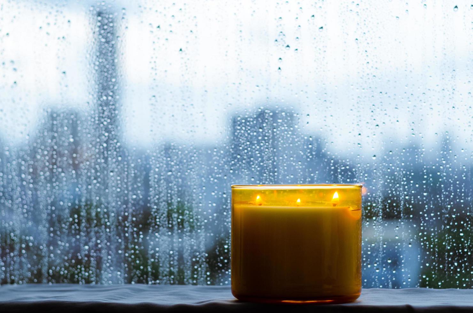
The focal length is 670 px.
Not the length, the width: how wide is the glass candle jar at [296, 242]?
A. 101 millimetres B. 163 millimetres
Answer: A. 101 millimetres
